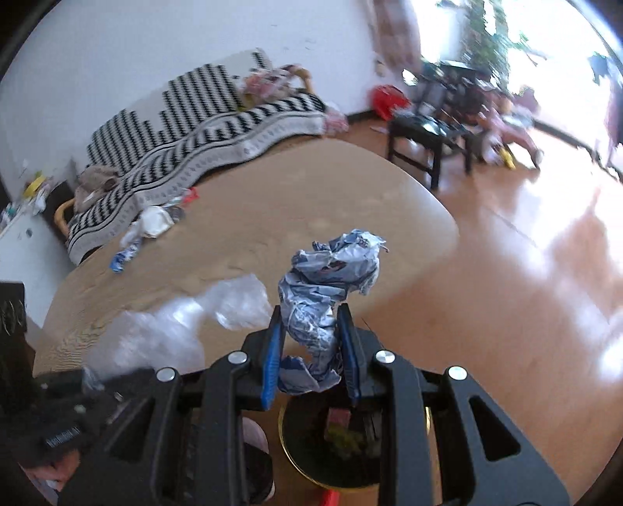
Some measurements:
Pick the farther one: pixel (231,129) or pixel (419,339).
Pixel (231,129) is further.
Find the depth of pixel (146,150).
The depth is 1180 mm.
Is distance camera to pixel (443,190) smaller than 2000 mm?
Yep.
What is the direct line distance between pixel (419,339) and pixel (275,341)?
Best guess: 660 mm.
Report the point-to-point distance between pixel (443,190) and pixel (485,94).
Around 788 mm.
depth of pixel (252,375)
That's 71 mm.
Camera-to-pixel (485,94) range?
I'd estimate 923 mm.
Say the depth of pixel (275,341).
Roughly 89 mm.
